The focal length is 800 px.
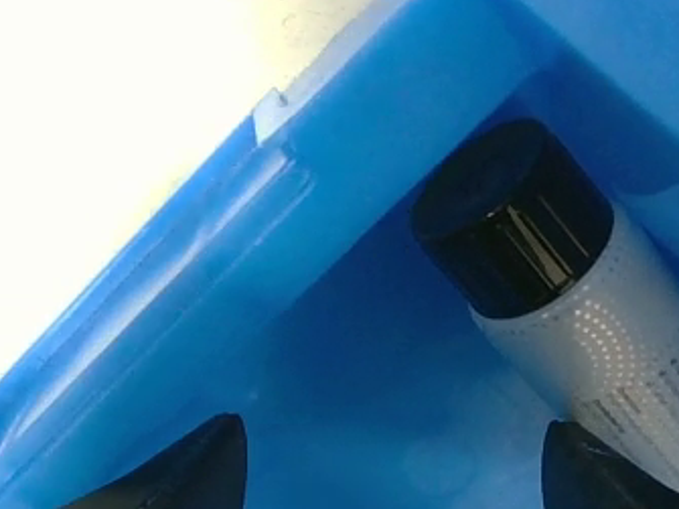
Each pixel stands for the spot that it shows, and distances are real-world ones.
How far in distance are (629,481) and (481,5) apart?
0.220ft

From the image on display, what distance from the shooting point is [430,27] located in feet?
0.36

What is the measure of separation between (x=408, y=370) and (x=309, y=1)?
2.90 inches

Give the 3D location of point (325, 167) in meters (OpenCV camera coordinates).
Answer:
(-0.002, -0.012, 0.115)

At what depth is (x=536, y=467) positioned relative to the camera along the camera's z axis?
0.571 feet

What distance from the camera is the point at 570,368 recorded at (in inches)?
4.82

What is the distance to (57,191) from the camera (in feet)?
0.47

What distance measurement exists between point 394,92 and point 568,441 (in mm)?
61

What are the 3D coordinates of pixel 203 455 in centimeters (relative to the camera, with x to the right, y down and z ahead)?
(-2.1, 3.1, 12.1)

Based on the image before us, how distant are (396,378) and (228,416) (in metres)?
0.04

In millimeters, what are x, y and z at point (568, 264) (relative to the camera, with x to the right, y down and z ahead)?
(34, 2, 117)

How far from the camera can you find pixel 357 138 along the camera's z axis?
4.50 inches

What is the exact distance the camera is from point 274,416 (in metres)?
0.16

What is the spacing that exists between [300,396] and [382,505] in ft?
0.12

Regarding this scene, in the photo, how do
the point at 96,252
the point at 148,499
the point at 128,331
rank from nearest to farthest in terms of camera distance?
the point at 148,499 → the point at 128,331 → the point at 96,252

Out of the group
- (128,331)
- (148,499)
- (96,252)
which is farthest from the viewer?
(96,252)

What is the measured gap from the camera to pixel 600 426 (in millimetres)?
126

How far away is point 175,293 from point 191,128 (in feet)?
0.11

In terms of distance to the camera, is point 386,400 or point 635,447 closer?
point 635,447

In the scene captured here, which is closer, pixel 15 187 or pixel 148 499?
pixel 148 499

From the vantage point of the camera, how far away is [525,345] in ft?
0.41

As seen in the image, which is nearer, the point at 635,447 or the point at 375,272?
the point at 635,447

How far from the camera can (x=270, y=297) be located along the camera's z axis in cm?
12.1
